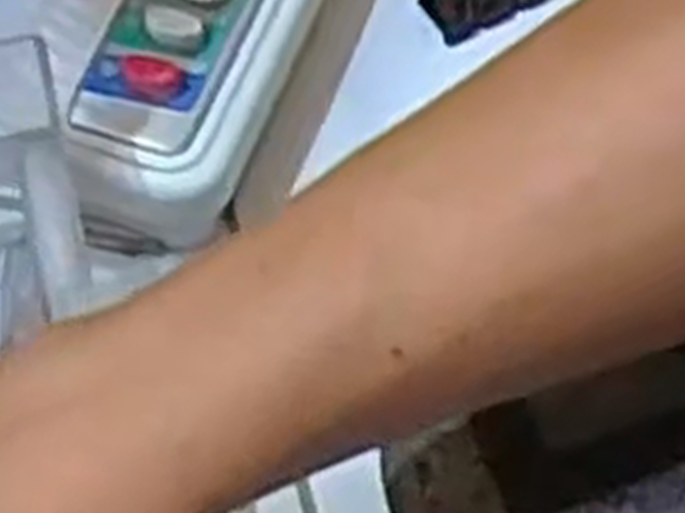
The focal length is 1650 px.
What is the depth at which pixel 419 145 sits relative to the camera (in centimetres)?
30.7

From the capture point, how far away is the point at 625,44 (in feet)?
0.99

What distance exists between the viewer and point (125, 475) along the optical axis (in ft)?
0.96

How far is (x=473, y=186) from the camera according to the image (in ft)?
0.98

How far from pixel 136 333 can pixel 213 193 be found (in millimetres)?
184

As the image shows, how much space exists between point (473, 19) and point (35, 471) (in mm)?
294

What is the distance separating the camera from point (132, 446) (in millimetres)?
293

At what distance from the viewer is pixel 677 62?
0.976 ft

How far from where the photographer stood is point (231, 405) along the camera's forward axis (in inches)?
11.61

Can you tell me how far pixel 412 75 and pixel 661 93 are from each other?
255mm

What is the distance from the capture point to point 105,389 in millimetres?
295

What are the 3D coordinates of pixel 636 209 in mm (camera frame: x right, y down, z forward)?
(52, -8, 293)

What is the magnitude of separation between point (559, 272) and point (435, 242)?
0.02 m

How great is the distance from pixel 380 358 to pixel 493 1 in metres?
0.28

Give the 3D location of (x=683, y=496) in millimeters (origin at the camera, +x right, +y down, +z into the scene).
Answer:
(82, 58, 403)

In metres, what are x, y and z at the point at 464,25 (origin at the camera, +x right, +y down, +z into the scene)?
(0.040, -0.077, 0.545)

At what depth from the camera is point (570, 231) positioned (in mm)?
294
